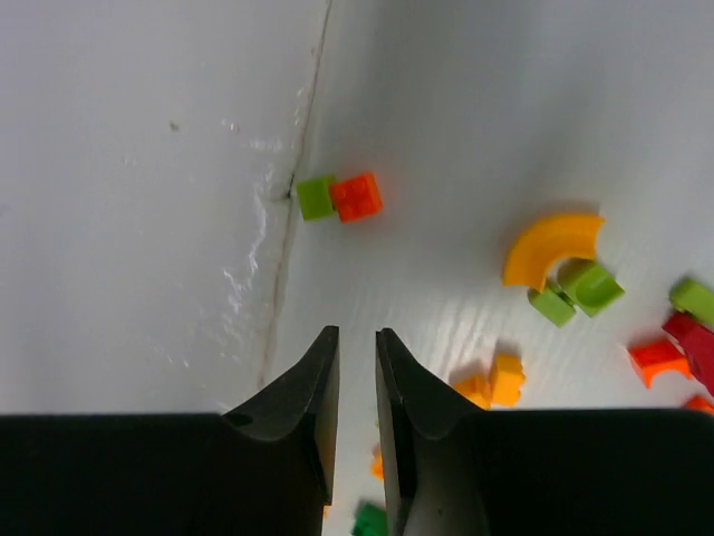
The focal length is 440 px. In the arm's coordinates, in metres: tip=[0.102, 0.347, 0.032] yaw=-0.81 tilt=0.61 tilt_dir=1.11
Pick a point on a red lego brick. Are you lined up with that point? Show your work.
Red lego brick: at (355, 195)
Going straight down, the gripper lands at: (382, 292)
Error right in the image ≈ -0.009 m
Error up in the image ≈ 0.043 m
Image right, in the arm's axes = (cos(yaw), sin(yaw)) = (cos(-0.81), sin(-0.81)) = (0.689, -0.724)
Image up, in the arm's axes = (-sin(yaw), cos(yaw)) = (0.724, 0.689)
Move = error right * image right + error up * image up = -0.009 * (0.689, -0.724) + 0.043 * (0.724, 0.689) = (0.025, 0.036) m
Goal = tip + move = (0.102, 0.347) + (0.025, 0.036) = (0.127, 0.383) m
Distance to move = sqrt(0.025^2 + 0.036^2) = 0.044 m
Lined up (within 0.02 m)? 0.044 >= 0.02, so no
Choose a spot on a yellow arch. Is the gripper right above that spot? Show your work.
Yellow arch: at (553, 239)
Going straight down, the gripper lands at: (382, 292)
Error right in the image ≈ 0.067 m
Error up in the image ≈ 0.027 m
Image right, in the arm's axes = (cos(yaw), sin(yaw)) = (cos(-0.81), sin(-0.81)) = (0.689, -0.724)
Image up, in the arm's axes = (-sin(yaw), cos(yaw)) = (0.724, 0.689)
Move = error right * image right + error up * image up = 0.067 * (0.689, -0.724) + 0.027 * (0.724, 0.689) = (0.066, -0.030) m
Goal = tip + move = (0.102, 0.347) + (0.066, -0.030) = (0.168, 0.317) m
Distance to move = sqrt(0.066^2 + (-0.030)^2) = 0.072 m
Lined up (within 0.02 m)? 0.072 >= 0.02, so no
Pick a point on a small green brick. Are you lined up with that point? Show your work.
Small green brick: at (314, 192)
Going straight down, the gripper lands at: (382, 292)
Error right in the image ≈ -0.025 m
Error up in the image ≈ 0.045 m
Image right, in the arm's axes = (cos(yaw), sin(yaw)) = (cos(-0.81), sin(-0.81)) = (0.689, -0.724)
Image up, in the arm's axes = (-sin(yaw), cos(yaw)) = (0.724, 0.689)
Move = error right * image right + error up * image up = -0.025 * (0.689, -0.724) + 0.045 * (0.724, 0.689) = (0.015, 0.049) m
Goal = tip + move = (0.102, 0.347) + (0.015, 0.049) = (0.117, 0.396) m
Distance to move = sqrt(0.015^2 + 0.049^2) = 0.051 m
Lined up (within 0.02 m)? 0.051 >= 0.02, so no
